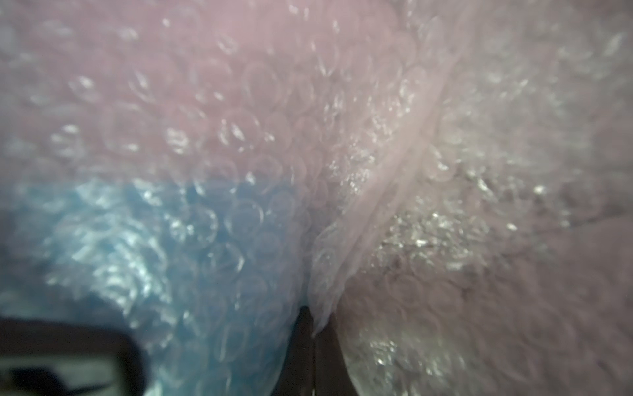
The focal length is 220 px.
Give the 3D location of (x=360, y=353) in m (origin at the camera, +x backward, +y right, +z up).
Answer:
(-0.087, 0.019, -0.058)

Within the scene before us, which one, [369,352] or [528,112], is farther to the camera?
[369,352]

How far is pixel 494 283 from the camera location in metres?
0.062

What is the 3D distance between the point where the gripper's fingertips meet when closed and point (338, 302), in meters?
0.018

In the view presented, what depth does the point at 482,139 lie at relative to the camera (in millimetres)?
62

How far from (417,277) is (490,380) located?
3.1cm

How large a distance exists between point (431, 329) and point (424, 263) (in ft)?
0.067

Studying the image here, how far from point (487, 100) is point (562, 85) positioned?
0.014 m

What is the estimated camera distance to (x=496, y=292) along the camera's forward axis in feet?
0.201

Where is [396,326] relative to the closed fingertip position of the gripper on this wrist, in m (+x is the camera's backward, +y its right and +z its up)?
(0.016, 0.029, 0.007)

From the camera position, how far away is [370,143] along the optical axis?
2.83 inches

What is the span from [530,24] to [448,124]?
1.05 inches

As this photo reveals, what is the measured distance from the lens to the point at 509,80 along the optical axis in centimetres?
5.8

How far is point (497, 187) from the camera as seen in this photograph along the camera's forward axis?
6.0 cm

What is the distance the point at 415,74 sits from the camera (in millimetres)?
66

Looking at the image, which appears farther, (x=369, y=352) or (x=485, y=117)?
(x=369, y=352)

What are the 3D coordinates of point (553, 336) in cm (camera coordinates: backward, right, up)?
(-5.5, 6.0, -3.3)

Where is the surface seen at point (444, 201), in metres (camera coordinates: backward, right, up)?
(-0.067, 0.040, -0.002)

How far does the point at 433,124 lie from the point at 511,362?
0.213 feet

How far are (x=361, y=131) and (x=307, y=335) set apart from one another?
6.6cm

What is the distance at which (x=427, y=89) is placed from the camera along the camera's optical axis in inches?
2.58

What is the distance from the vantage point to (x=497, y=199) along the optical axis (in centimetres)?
6.0
